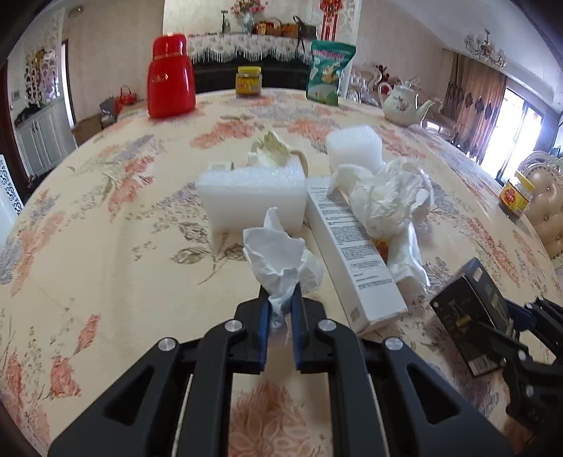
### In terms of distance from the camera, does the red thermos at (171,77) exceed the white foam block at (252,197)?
yes

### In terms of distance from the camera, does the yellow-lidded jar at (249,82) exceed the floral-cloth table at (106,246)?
yes

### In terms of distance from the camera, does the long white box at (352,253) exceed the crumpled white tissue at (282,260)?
yes

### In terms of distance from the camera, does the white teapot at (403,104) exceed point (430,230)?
yes

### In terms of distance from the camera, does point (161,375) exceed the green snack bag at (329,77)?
no

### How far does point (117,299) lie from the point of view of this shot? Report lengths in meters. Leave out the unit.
0.13

